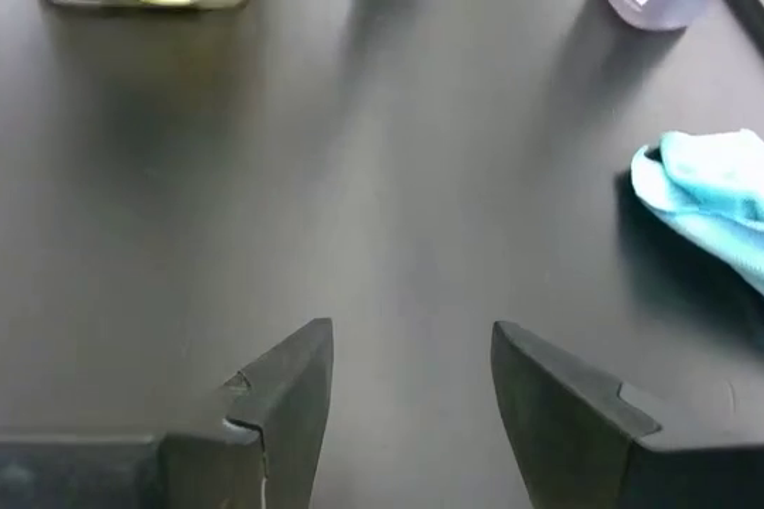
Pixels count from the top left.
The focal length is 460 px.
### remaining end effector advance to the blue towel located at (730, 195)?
196mm

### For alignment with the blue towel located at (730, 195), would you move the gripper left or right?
right

